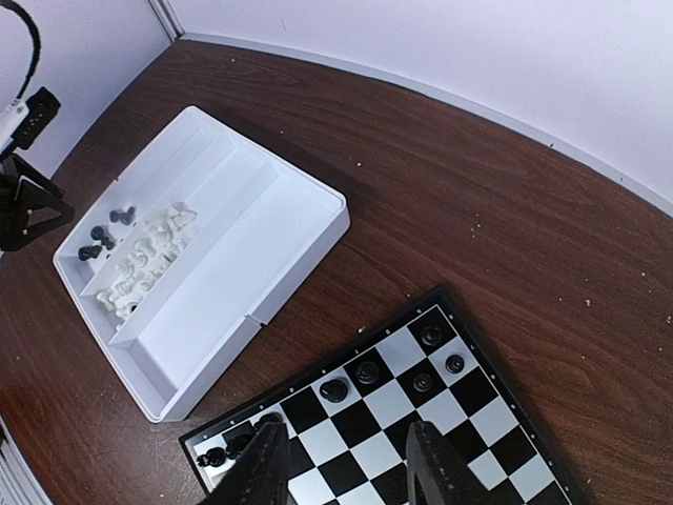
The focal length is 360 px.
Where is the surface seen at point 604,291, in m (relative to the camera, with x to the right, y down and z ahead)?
(0.263, 0.042, 0.290)

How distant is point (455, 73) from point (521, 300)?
0.285 m

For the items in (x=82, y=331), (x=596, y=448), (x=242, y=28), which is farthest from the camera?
(x=242, y=28)

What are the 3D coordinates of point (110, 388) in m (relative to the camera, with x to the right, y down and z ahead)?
(-0.256, 0.154, 0.319)

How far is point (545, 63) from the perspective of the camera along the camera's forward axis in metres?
0.309

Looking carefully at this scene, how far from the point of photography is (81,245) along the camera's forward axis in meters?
0.377

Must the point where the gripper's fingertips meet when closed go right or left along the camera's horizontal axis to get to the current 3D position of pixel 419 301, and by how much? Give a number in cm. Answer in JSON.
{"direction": "right", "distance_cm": 6.5}

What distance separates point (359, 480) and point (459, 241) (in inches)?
9.21

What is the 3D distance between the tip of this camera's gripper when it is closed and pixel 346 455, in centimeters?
19.9

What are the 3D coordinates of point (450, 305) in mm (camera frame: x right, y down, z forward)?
(93, 48, 294)

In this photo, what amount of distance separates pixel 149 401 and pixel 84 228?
0.240m

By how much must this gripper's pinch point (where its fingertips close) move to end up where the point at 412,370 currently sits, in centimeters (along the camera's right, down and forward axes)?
(5.6, 4.4, 18.5)

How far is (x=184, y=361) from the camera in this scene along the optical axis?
1.046 ft

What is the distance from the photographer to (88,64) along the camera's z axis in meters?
0.472

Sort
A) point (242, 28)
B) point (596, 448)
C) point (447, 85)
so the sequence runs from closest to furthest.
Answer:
point (596, 448), point (447, 85), point (242, 28)

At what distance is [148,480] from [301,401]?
197 millimetres

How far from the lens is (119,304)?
35.1 centimetres

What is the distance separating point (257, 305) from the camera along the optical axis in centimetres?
29.2

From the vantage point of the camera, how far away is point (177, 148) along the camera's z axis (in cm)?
43.1

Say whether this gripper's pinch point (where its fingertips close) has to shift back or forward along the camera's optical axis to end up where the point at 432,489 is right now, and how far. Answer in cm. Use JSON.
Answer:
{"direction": "back", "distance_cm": 2.5}

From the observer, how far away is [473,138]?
380 mm

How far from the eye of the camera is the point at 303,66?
46.8cm

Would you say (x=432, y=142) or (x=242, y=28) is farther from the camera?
(x=242, y=28)

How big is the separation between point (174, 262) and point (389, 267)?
0.693 ft

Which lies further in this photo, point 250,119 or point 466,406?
point 250,119

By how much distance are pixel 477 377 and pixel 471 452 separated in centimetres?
6.4
